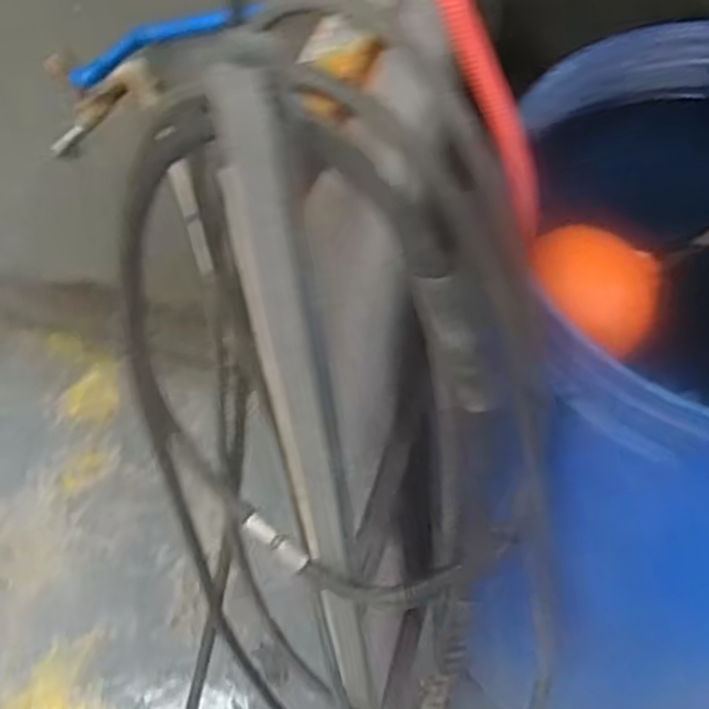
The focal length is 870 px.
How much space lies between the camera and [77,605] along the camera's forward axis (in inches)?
56.94

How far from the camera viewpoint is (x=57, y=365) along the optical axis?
161.6 centimetres

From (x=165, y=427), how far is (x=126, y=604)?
840mm

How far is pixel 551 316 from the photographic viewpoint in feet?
1.853

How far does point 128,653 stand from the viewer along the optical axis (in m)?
1.415

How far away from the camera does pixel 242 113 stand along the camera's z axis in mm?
356

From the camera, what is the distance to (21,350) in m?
1.627

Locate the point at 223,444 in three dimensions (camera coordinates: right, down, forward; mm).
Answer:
(-122, 79, 866)

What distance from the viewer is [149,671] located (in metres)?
1.410

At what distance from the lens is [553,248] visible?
0.623 meters

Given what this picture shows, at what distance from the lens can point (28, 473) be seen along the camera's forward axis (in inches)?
61.74

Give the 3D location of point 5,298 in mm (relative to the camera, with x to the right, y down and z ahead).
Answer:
(-643, -115, 1672)

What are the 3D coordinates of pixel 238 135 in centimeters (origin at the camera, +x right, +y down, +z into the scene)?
(-4.9, -9.5, 36.7)
